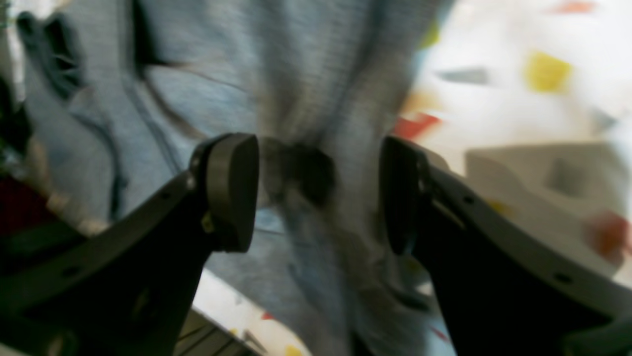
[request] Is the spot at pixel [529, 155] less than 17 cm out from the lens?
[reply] yes
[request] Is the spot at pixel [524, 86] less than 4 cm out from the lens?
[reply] no
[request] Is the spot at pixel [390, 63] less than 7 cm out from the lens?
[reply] no
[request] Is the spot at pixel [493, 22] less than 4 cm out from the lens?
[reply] no
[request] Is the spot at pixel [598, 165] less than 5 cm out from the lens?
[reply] no
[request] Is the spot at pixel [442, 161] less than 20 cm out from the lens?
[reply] yes
